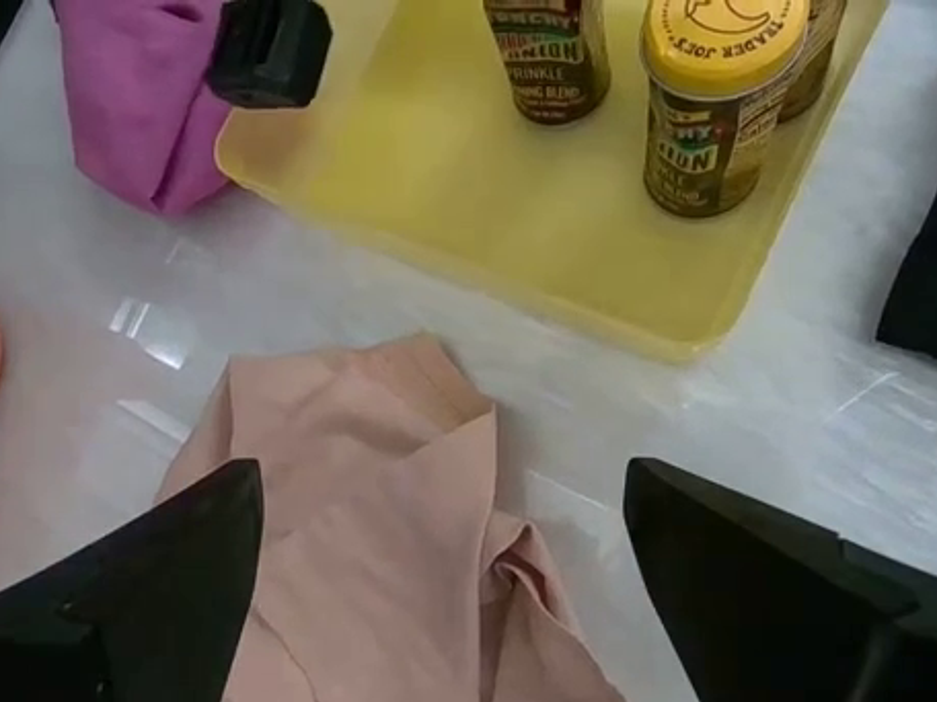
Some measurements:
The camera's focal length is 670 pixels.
To retreat from the yellow-lidded spice jar seen at x=720, y=44, should a gripper at the image's centre head left or right in the picture?
left
If the yellow-lidded spice jar seen at x=720, y=44 is the target, is a rightward correction in the camera view the wrong move?
no
